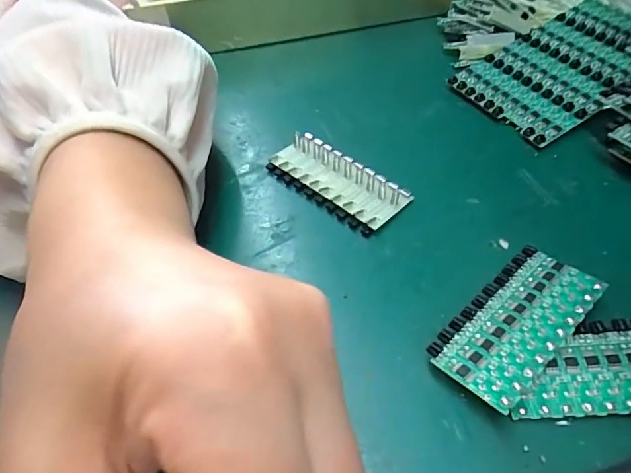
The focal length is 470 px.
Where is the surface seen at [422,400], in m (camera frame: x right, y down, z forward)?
(0.042, 0.064, 0.182)

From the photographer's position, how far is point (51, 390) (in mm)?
92

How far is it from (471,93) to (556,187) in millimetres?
85

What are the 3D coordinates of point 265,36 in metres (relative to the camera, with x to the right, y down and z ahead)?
(-0.038, -0.151, 0.352)

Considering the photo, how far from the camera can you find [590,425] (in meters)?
0.172

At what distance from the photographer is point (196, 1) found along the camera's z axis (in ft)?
1.120

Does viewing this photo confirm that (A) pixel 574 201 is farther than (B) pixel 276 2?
No

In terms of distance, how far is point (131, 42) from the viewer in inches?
7.90

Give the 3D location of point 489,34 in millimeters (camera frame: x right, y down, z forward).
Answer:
(123, -143, 330)

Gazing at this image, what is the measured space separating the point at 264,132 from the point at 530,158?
0.843 ft

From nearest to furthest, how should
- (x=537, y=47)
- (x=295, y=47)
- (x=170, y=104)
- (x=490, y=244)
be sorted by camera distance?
(x=170, y=104) → (x=490, y=244) → (x=537, y=47) → (x=295, y=47)

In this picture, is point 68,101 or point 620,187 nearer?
point 68,101

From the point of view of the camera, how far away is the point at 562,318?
190mm

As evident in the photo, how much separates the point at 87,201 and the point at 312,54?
0.910 ft

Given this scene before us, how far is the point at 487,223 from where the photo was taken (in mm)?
240

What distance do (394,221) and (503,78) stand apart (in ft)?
0.451

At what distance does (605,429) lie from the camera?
6.74 inches

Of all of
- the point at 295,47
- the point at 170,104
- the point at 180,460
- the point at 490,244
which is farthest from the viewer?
the point at 295,47

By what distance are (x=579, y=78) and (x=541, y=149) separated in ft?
0.206

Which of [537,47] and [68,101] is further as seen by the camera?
[537,47]

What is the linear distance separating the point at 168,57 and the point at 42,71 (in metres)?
0.052

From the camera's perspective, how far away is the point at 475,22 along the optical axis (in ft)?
1.087

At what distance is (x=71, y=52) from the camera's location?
18.4 cm
